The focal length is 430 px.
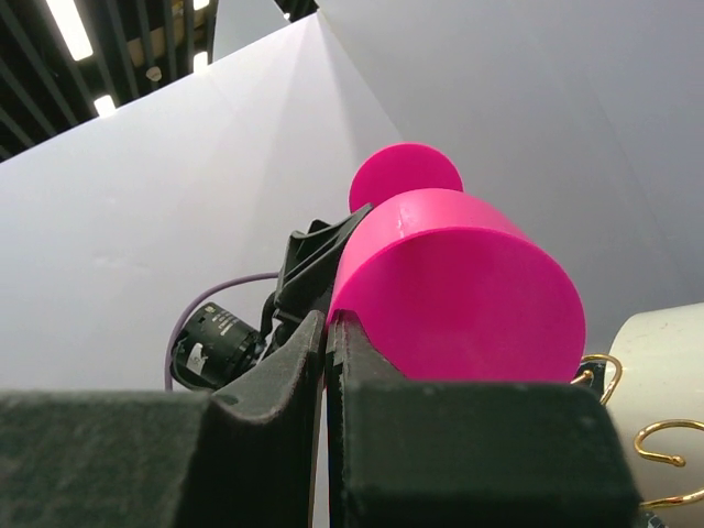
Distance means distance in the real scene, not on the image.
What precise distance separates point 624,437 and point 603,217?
789mm

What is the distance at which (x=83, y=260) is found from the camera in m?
0.761

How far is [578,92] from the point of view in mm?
632

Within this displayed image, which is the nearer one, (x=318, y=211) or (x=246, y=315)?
(x=246, y=315)

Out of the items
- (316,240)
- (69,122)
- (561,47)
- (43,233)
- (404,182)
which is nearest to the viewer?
(404,182)

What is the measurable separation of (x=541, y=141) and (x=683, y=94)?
0.213 m

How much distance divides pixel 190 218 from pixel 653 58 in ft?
2.497

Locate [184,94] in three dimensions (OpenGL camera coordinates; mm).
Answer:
(-330, 341, -841)

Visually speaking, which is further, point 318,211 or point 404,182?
point 318,211

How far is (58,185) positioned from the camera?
75.9cm

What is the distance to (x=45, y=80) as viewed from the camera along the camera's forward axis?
2182 mm

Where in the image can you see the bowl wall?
[461,274]

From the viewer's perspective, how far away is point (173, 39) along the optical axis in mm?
2701

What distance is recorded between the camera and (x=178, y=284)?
0.805 m

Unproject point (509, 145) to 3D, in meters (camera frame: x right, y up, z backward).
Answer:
(0.283, 0.221, -0.777)

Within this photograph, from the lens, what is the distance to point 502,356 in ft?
0.527

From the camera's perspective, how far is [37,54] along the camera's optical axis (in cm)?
202.5
